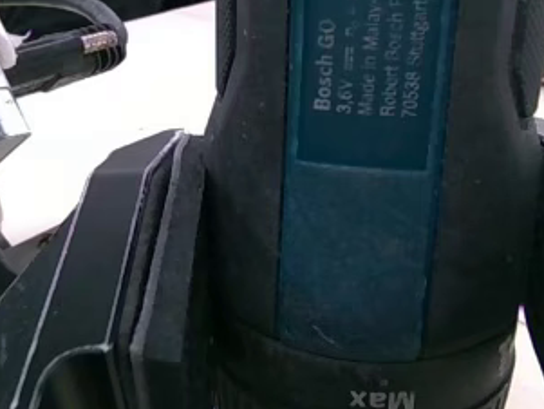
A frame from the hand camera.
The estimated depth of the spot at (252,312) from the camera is 8.0 centimetres.
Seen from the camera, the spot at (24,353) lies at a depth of 5.9 centimetres.
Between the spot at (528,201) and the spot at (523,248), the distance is 0.5 centimetres.
